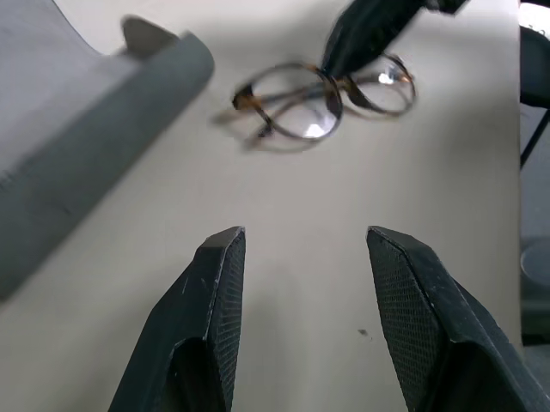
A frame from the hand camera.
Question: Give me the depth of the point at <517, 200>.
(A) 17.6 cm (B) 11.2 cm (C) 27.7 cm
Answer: (A)

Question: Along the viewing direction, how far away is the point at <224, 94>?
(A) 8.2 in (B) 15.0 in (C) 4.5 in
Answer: (A)

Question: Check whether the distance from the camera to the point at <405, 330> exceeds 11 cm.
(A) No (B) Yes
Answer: (A)

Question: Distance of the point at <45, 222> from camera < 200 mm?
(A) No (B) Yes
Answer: (B)

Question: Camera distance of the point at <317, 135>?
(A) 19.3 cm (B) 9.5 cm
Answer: (A)

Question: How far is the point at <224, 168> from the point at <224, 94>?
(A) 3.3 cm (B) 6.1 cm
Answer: (B)

